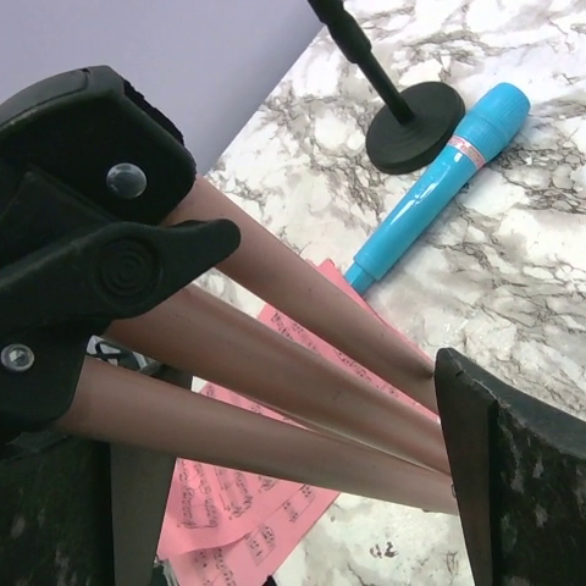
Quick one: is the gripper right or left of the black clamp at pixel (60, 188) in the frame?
Right
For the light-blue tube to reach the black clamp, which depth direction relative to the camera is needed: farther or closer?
Closer
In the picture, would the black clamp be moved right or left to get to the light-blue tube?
Right
